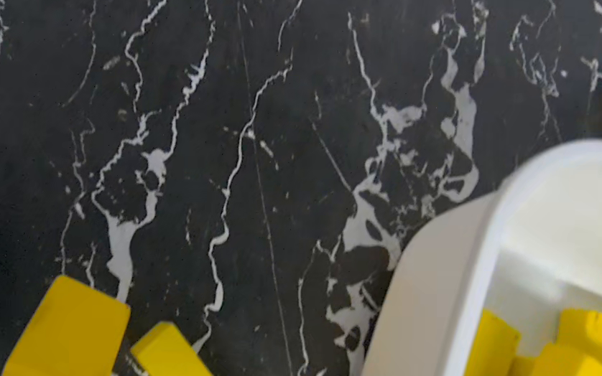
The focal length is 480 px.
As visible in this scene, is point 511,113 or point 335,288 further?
point 511,113

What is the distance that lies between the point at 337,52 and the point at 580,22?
5.28 inches

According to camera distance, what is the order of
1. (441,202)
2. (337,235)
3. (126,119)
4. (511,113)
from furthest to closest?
(511,113)
(441,202)
(337,235)
(126,119)

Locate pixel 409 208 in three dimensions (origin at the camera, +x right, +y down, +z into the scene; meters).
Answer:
(0.044, 0.010, 0.218)

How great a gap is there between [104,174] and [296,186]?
0.076 m

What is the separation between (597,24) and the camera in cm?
28.1

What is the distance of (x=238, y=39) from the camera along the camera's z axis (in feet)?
0.665

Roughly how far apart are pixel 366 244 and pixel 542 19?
14.2 centimetres

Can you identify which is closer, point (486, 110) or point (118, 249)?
point (118, 249)

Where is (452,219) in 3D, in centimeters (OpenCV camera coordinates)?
(5.1, 1.2, 18.1)

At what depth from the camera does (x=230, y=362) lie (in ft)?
0.571

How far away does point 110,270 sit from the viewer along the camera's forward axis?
0.537 feet

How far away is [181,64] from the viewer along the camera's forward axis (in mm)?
191

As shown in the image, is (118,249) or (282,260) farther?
(282,260)

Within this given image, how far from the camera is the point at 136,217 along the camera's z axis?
171 mm

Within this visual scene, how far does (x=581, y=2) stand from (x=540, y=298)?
14.2cm

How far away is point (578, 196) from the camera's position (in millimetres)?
185

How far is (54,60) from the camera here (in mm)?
171

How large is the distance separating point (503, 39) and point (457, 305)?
15.7cm

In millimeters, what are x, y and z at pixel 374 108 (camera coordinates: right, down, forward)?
(29, -30, 221)

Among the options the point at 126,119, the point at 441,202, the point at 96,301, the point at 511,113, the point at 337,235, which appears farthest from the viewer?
the point at 511,113

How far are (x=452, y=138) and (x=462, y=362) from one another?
121 mm

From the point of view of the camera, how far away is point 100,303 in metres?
0.156
